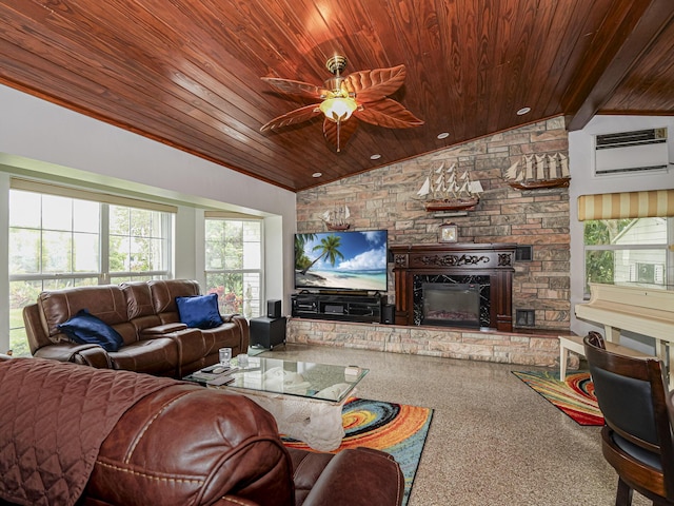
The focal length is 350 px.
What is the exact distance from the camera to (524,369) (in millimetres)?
4051

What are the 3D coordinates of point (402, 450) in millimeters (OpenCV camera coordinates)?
(441, 1323, 2367)

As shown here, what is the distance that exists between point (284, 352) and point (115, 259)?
97.8 inches

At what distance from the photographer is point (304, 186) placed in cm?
584

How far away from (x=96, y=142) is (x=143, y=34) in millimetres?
1218

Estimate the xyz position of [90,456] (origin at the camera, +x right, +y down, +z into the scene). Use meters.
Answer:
(-0.42, 0.34, 0.60)

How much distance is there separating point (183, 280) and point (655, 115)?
6.14 meters

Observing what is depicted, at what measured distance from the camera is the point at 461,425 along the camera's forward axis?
272cm

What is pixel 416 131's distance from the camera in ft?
14.0

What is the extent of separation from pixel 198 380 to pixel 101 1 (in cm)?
241

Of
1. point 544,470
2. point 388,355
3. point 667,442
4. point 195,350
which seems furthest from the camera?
point 388,355

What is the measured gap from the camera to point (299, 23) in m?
2.14

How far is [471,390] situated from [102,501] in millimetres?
3419

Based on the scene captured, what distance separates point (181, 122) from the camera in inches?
123

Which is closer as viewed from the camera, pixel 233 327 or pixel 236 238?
pixel 233 327

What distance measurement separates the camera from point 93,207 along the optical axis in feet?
14.0

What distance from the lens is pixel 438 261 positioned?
4.79 metres

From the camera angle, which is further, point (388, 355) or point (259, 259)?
point (259, 259)

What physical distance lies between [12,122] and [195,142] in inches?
58.4

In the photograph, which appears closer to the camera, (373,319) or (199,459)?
(199,459)

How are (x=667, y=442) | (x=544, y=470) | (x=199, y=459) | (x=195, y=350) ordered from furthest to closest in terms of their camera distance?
(x=195, y=350) > (x=544, y=470) > (x=667, y=442) > (x=199, y=459)

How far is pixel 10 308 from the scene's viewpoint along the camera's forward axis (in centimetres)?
350

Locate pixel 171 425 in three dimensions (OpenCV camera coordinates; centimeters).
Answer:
(-28, 29, 60)
